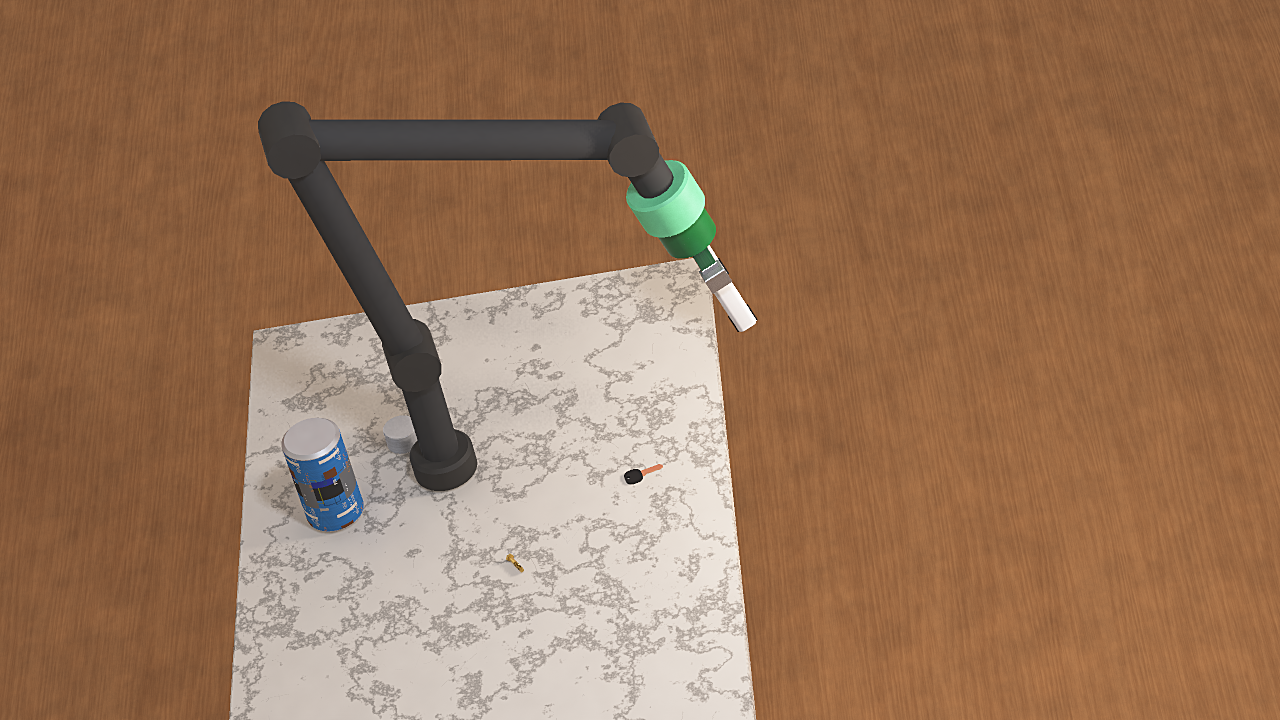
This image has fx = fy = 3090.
How far is the key at <638, 474> from the cylinder at <399, 434>? 0.3 metres.
How far is the can at <322, 474> from point <1120, 3>? 2.2 metres.
How far is point <287, 149> from point <344, 514>? 0.5 metres.
How far is point <419, 163> from point <342, 151>? 2.0 metres.
